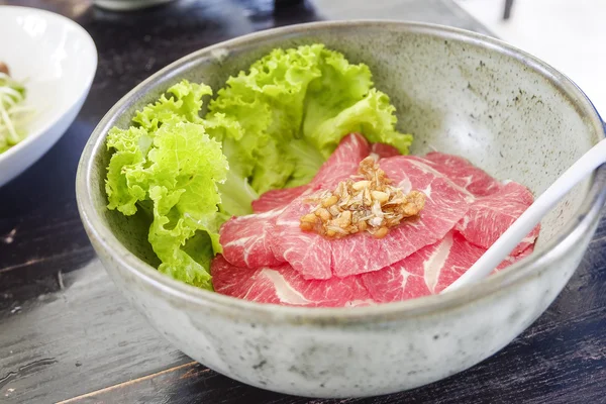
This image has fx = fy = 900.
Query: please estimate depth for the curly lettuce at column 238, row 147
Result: 14.0in
